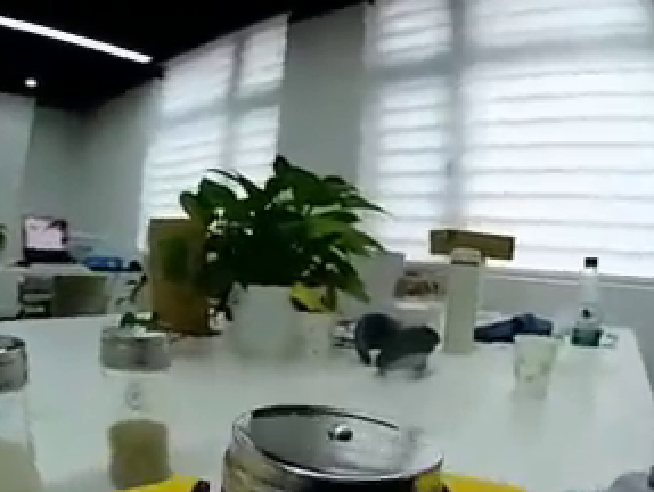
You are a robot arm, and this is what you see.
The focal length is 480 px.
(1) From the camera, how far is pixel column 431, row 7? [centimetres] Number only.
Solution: 248.1
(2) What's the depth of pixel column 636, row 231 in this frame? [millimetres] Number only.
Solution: 1810
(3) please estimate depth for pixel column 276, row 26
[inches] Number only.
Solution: 126.4
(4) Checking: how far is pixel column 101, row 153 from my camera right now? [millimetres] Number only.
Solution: 4691
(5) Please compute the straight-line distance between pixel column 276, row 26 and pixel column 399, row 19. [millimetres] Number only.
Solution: 1026
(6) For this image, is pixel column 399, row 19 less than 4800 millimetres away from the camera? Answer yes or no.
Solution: yes
